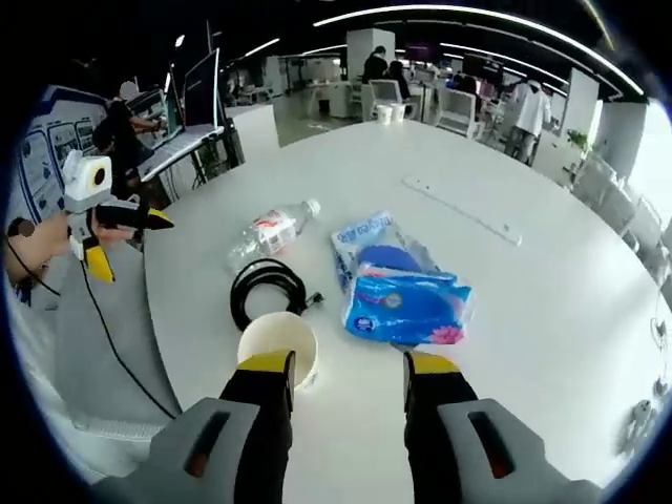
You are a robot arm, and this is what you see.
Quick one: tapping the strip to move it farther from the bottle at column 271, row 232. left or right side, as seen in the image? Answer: left
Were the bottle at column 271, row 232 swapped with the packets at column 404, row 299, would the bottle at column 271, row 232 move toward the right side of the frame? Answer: yes
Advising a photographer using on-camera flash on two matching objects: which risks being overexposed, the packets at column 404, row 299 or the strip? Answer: the packets
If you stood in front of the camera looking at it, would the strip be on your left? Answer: yes
